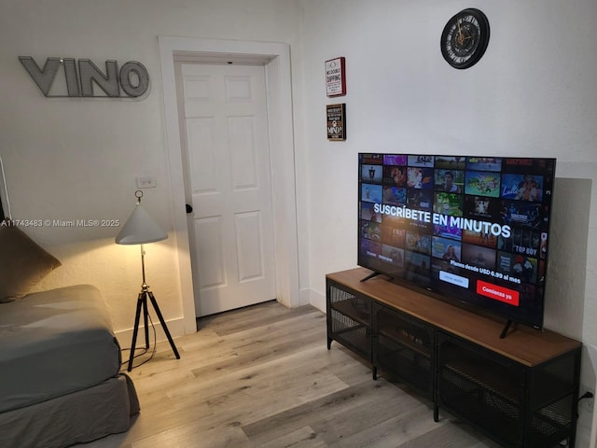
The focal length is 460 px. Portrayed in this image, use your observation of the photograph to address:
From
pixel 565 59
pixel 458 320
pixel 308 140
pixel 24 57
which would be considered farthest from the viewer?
pixel 308 140

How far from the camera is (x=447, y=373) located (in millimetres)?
2283

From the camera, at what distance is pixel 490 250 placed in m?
2.16

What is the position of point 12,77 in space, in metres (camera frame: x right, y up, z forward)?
(-1.78, 0.91, 2.85)

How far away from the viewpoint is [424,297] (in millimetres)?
2635

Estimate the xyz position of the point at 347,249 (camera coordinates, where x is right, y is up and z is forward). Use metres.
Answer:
(0.38, -0.20, 3.54)

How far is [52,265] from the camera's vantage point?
295 cm

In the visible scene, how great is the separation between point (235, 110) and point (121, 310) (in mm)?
1792

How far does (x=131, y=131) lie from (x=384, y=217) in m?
1.85

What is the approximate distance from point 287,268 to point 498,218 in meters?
2.19

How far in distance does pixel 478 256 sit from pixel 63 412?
2.17 m

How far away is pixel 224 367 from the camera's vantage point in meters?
3.06

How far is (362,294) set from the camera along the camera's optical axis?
9.11ft

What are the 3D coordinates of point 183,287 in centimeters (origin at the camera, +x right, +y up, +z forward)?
(-89, -49, 354)

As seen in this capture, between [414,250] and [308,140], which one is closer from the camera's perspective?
[414,250]

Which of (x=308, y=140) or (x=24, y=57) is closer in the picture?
(x=24, y=57)

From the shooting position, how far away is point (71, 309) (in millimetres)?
2539

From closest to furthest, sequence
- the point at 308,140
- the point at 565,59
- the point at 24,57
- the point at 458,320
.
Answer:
1. the point at 565,59
2. the point at 458,320
3. the point at 24,57
4. the point at 308,140

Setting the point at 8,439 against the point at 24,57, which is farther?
the point at 24,57

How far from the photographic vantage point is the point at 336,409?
2.54 metres

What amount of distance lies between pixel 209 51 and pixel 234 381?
2339 mm

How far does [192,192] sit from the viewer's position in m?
3.69

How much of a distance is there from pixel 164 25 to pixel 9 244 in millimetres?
1776
